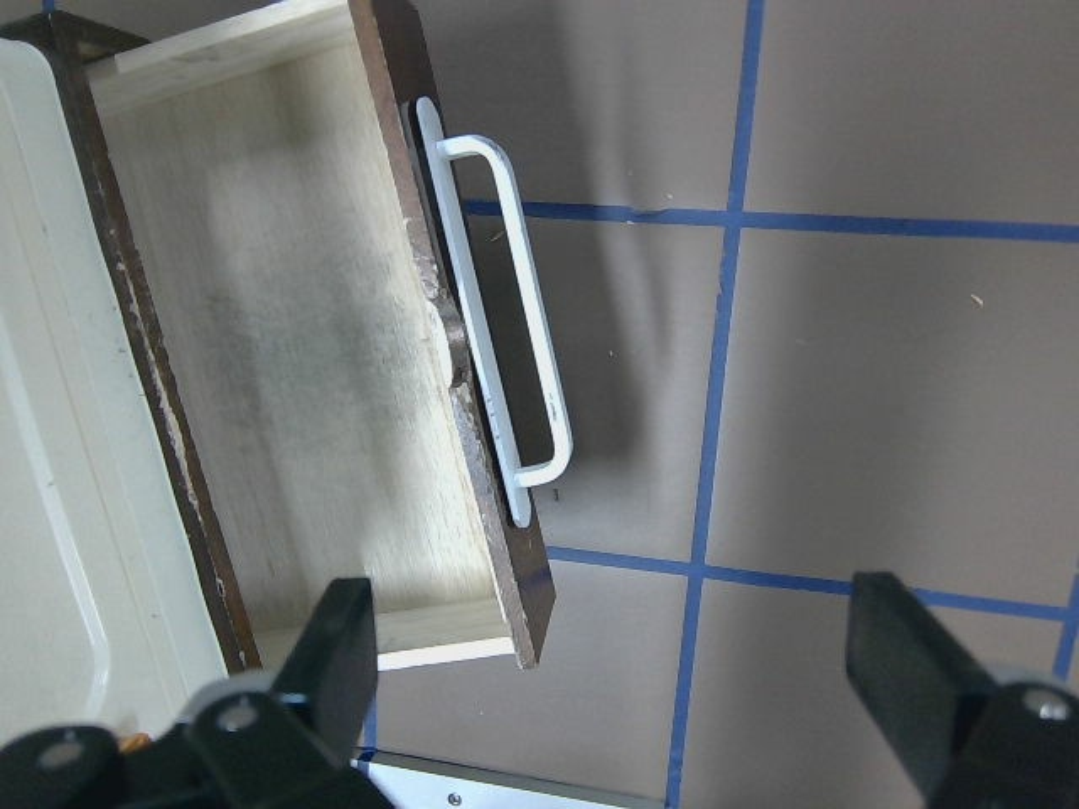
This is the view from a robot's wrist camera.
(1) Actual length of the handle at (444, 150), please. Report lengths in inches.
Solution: 6.4 inches
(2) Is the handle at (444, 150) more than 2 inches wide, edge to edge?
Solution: no
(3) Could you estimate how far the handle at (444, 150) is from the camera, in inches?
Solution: 13.9 inches
